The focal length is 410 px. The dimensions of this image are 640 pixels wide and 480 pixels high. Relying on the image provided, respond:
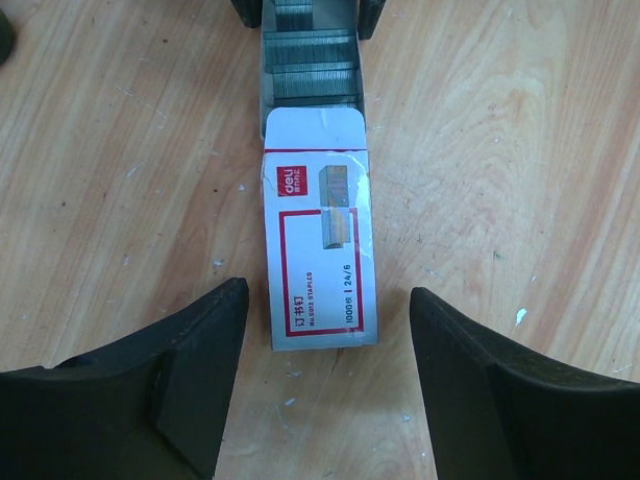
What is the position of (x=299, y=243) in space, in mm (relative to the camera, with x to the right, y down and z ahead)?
(-7, 1, 140)

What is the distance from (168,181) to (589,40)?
177 mm

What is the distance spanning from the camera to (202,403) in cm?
10.4

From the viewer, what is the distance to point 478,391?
79 mm

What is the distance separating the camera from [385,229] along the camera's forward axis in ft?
0.513

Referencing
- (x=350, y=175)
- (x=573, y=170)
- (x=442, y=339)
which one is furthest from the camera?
(x=573, y=170)

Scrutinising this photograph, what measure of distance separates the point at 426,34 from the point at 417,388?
0.138 meters

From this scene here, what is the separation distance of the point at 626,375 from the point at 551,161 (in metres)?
0.093

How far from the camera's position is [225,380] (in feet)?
0.413

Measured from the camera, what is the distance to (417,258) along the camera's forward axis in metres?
0.157

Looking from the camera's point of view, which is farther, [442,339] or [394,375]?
[394,375]

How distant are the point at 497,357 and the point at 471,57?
125 millimetres

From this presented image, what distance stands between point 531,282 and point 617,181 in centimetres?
5.6

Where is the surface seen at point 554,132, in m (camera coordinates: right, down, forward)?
(0.094, -0.043, 0.161)

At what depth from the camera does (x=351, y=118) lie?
141mm

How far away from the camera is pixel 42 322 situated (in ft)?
0.488

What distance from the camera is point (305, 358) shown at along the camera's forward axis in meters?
0.154

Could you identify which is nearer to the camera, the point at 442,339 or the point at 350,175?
the point at 442,339

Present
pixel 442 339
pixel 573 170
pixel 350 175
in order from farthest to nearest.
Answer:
pixel 573 170 > pixel 350 175 > pixel 442 339

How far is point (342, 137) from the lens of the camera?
0.460 feet

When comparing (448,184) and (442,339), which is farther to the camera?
(448,184)

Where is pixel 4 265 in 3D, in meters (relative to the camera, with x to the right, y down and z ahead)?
(-0.114, 0.009, 0.148)

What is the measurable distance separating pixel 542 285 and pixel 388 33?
11.6 centimetres
